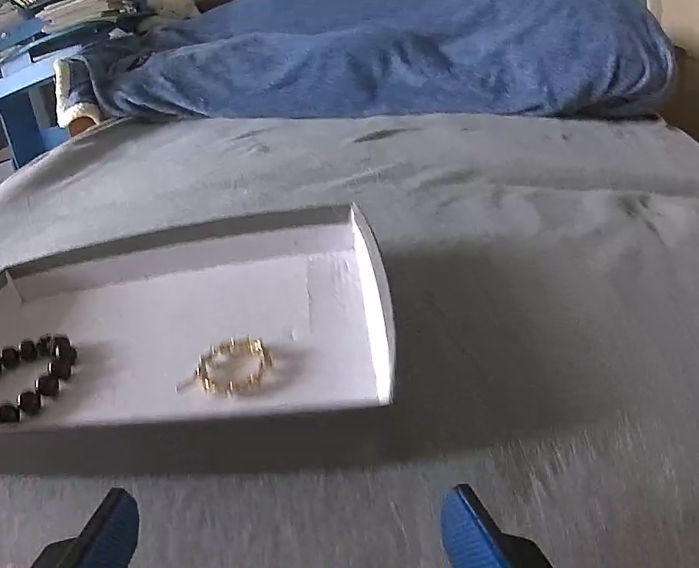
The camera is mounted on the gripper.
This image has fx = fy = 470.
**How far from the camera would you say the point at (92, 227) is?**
approximately 46.5 centimetres

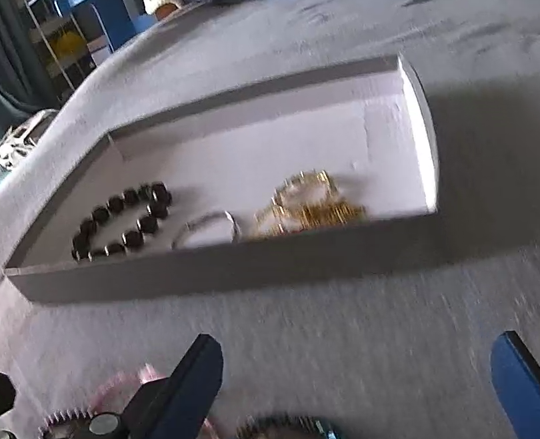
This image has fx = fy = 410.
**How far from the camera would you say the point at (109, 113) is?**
approximately 56.3 centimetres

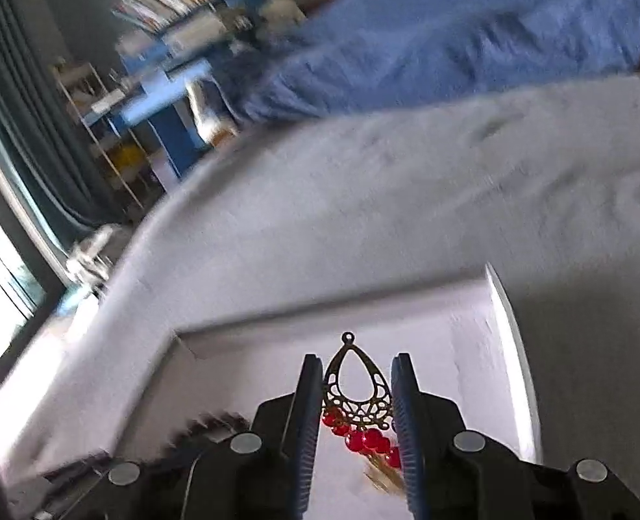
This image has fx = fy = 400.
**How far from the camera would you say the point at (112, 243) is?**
approximately 157.8 centimetres

